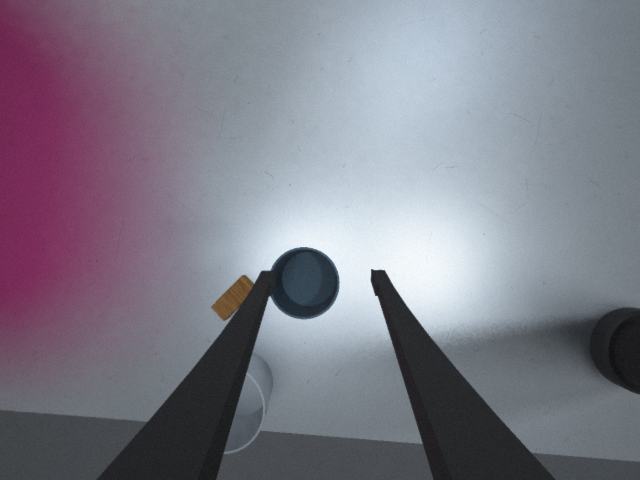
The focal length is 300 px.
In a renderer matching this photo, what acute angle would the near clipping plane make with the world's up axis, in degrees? 86
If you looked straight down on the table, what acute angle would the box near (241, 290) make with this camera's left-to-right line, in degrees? 45
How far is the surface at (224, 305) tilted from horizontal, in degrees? 0
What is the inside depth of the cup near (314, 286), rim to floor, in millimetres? 53
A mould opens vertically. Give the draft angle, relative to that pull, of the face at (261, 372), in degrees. 5
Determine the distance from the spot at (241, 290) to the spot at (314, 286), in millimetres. 85
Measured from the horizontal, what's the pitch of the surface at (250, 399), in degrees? 0
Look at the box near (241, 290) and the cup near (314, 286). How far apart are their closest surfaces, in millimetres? 27
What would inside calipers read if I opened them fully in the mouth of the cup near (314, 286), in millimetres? 69
